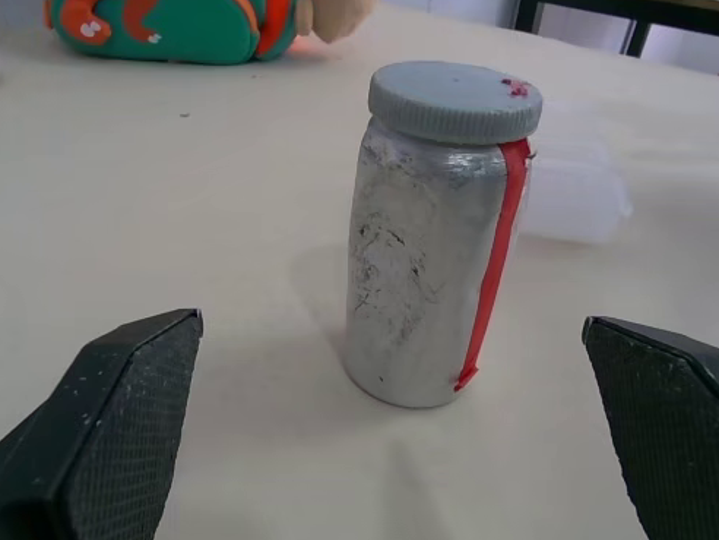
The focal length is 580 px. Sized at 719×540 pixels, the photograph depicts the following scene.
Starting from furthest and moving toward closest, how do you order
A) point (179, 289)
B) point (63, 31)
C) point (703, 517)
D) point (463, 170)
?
point (63, 31) > point (179, 289) > point (463, 170) > point (703, 517)

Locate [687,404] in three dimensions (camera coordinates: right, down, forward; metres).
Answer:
(0.042, 0.017, 0.072)

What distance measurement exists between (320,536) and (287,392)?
2.34 inches

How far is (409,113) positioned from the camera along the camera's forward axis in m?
0.15

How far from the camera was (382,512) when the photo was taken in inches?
6.57

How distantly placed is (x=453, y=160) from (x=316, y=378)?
0.10 m

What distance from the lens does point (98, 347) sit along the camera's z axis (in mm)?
76

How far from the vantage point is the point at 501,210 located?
0.17 metres

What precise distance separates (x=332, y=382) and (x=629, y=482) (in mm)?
138

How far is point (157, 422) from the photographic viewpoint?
0.259ft

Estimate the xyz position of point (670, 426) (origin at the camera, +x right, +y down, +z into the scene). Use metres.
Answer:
(0.041, 0.021, 0.076)

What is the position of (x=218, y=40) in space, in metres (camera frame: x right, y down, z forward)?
(-0.128, -0.208, 0.526)

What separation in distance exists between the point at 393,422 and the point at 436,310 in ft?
0.15

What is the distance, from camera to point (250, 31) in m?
0.53

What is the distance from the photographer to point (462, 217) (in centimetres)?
16.2

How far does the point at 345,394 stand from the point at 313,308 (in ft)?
0.17

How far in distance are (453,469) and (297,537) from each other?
0.180ft

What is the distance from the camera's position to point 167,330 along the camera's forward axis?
0.284ft

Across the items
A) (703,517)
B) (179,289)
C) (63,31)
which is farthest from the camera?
(63,31)

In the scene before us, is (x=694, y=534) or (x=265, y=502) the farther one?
(x=265, y=502)

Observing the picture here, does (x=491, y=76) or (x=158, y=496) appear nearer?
(x=158, y=496)

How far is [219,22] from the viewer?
513mm

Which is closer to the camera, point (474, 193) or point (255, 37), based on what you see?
point (474, 193)
